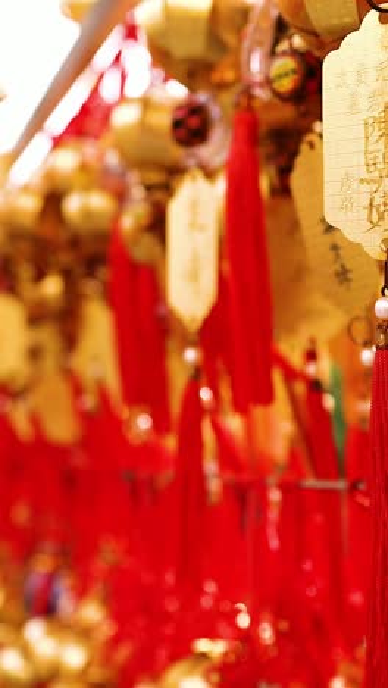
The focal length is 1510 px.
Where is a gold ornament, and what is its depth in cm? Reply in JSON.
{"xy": [147, 130], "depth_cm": 72.7}
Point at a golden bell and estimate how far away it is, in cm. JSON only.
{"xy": [88, 210], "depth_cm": 82.0}
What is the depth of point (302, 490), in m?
0.701
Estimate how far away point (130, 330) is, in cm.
80.3
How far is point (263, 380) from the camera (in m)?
0.650
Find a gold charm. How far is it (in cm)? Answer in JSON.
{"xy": [328, 240], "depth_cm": 61.4}
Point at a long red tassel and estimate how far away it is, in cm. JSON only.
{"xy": [247, 268], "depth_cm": 64.9}
